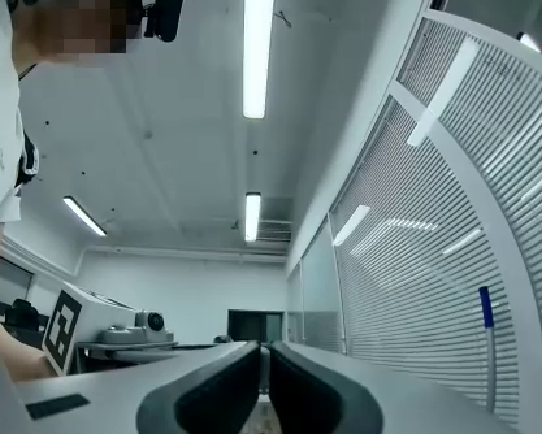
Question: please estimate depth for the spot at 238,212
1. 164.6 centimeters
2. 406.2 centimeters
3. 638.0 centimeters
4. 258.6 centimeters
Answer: 2.

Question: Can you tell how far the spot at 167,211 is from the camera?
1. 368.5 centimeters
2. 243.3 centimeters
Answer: 1.

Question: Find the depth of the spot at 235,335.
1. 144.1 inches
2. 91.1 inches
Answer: 1.

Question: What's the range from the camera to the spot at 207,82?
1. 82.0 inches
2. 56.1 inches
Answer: 1.

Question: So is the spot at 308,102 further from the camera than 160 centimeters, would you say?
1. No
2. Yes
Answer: 2.

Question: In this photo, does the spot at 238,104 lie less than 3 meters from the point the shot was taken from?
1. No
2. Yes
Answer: 2.

